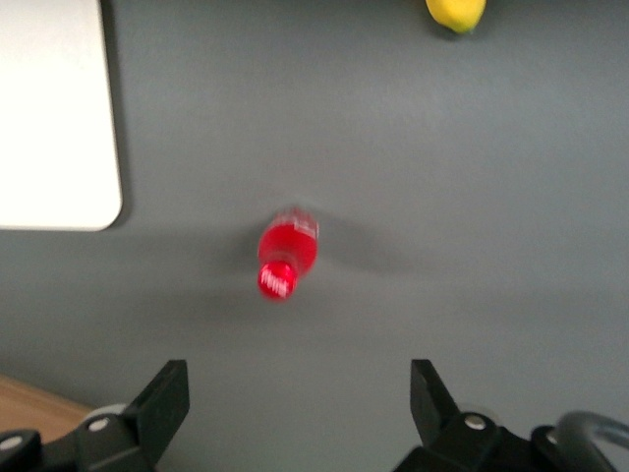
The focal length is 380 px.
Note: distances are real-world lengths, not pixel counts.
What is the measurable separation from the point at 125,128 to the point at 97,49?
0.261ft

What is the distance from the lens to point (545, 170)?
15.97 inches

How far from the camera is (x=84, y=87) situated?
389mm

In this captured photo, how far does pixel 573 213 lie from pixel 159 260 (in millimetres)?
467

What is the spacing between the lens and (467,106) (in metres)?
0.392

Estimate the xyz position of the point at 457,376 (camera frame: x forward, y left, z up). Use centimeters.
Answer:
(46.0, -16.9, -17.0)

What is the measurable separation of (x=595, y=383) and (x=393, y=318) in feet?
0.870

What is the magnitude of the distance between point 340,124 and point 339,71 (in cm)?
5.3

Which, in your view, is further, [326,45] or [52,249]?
[52,249]

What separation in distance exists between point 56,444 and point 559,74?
0.480 m

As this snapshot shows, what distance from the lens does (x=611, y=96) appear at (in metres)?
0.389

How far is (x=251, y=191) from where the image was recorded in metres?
0.413

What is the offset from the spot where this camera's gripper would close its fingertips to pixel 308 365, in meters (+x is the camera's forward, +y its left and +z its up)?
(0.303, 0.003, -0.103)

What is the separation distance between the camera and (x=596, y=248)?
1.390ft

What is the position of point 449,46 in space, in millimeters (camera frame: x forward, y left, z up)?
(380, -132, 192)

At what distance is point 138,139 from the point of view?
1.317 ft

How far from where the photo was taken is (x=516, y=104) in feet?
1.284

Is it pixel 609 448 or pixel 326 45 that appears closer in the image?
pixel 326 45

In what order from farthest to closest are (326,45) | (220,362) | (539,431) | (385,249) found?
(220,362) → (385,249) → (326,45) → (539,431)

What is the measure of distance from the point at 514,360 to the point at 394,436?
0.578 feet

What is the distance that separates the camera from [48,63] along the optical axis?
1.261 ft

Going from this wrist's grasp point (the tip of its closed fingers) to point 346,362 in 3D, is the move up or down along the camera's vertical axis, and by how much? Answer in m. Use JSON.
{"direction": "down", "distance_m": 0.099}

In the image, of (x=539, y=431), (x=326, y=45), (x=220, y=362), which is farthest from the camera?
(x=220, y=362)

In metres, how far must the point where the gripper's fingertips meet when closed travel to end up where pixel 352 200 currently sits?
0.280

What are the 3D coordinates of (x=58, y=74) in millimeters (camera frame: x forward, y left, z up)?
(387, 269, 168)

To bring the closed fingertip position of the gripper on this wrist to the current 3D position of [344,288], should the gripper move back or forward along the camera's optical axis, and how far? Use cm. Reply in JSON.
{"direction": "forward", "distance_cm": 28.2}

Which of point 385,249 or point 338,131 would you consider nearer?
point 338,131
